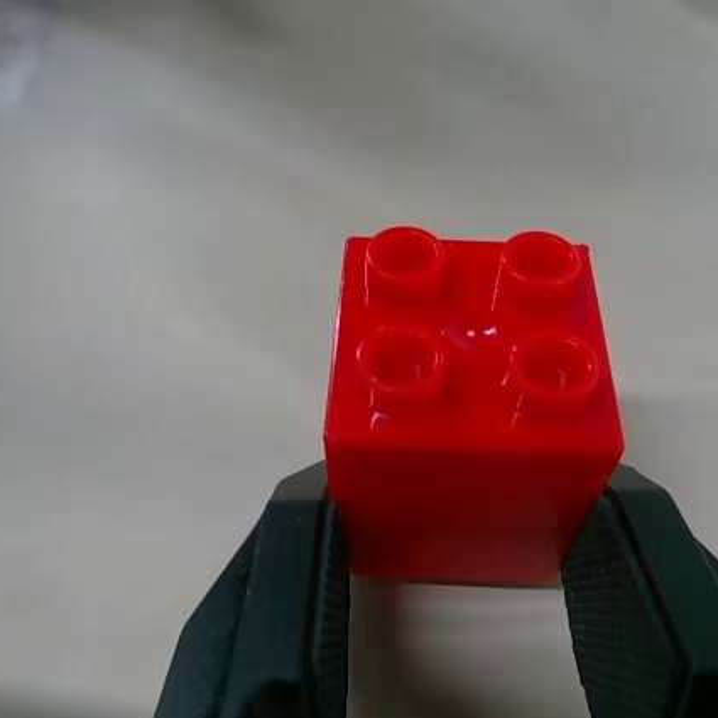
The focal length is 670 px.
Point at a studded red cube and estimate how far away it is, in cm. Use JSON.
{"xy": [475, 443], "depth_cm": 7.0}
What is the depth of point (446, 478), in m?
0.074
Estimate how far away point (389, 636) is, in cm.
9.7
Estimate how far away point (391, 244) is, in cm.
8.4
